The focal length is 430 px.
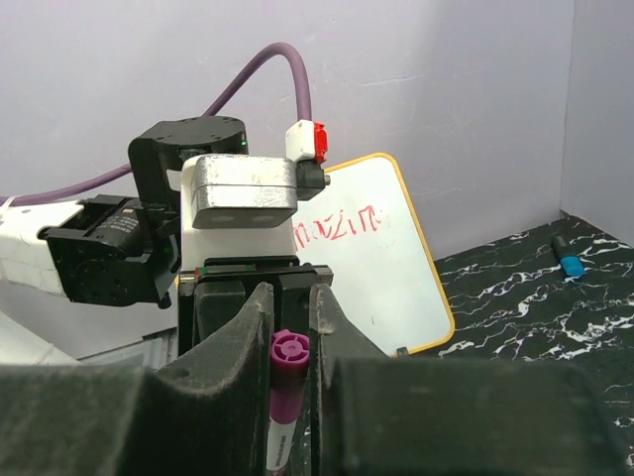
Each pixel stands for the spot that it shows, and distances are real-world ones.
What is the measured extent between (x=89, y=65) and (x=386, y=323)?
51.5cm

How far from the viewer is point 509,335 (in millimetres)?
595

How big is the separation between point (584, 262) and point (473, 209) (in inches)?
7.97

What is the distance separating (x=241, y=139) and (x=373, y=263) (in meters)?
0.37

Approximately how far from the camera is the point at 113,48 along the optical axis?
1.812 ft

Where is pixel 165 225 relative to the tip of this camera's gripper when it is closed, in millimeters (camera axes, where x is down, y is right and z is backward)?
(-27, -92, -134)

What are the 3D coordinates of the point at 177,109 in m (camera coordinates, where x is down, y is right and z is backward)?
(-0.181, -0.196, -0.605)

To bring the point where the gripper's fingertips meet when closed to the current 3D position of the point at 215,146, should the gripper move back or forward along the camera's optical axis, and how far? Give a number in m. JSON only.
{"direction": "forward", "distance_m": 0.089}

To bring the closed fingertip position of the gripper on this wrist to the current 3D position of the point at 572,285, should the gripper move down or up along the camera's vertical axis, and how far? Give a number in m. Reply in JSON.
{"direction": "down", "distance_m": 0.053}

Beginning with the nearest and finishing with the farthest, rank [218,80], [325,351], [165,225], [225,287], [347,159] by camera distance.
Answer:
[325,351]
[225,287]
[165,225]
[218,80]
[347,159]

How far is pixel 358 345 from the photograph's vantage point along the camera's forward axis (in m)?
0.09

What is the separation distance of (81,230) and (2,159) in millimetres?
409

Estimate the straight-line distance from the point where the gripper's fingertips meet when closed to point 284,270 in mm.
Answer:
66

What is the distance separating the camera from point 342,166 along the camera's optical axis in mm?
609

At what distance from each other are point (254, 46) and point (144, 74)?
0.15m

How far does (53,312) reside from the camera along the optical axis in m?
0.70

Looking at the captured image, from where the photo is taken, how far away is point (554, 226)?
789 millimetres

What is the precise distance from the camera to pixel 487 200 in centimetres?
79.8

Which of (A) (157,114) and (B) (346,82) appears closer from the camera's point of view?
(A) (157,114)

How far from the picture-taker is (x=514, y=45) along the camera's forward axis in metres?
0.68

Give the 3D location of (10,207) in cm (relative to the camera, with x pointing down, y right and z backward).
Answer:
(-2.2, -22.7, -31.6)

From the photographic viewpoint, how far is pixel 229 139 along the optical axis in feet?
0.79

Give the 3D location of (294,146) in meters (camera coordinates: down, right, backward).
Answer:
(-0.043, -0.010, -0.203)

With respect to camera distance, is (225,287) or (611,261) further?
(611,261)

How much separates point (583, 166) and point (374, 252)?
0.45 metres

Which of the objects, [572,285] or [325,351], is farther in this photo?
[572,285]

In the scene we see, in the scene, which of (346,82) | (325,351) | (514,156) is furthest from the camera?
(514,156)
